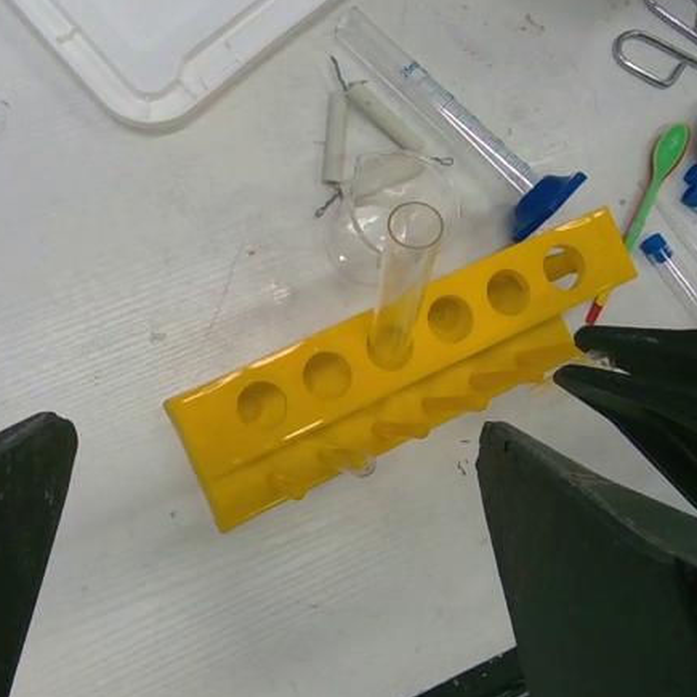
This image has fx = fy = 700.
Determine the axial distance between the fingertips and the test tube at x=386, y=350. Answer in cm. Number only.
11.7
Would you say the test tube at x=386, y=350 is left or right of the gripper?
right
